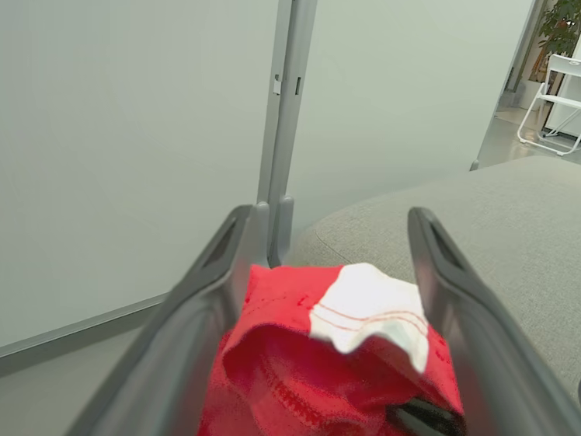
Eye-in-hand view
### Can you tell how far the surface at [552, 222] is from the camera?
59.6 centimetres

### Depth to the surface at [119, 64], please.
52.6 centimetres

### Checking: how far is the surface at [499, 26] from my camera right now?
107.9 centimetres

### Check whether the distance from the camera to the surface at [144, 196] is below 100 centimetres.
Yes

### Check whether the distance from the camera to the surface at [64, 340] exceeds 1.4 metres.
No

